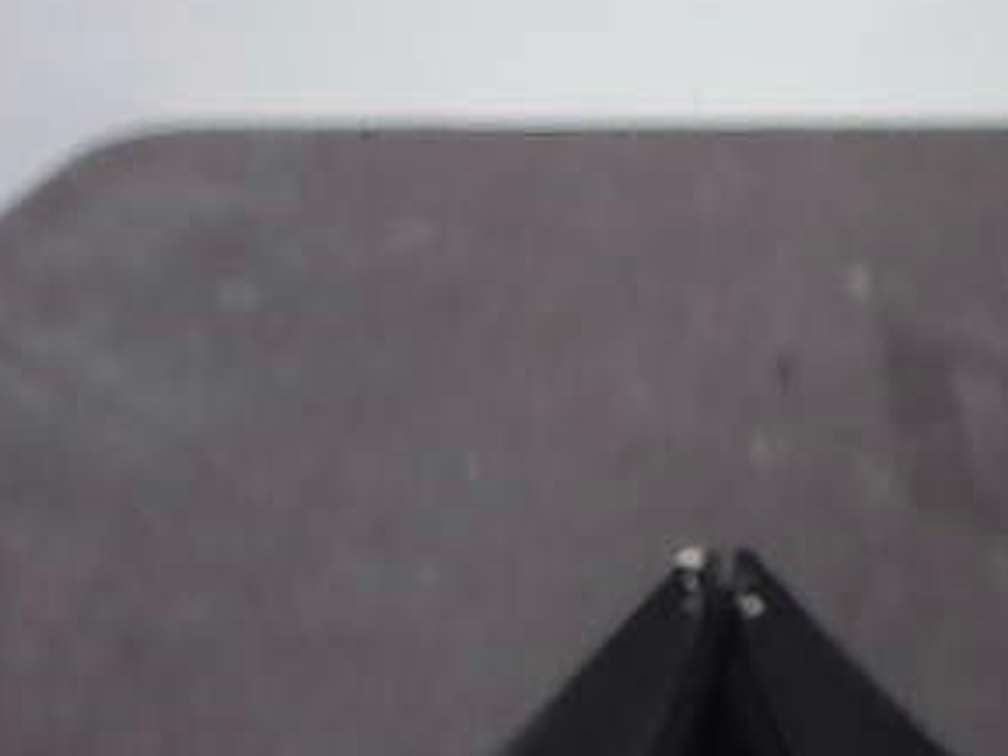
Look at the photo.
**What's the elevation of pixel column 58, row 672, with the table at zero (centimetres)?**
0.0 cm.

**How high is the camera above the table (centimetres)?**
24.5 cm.

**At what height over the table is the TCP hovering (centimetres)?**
16.8 cm.

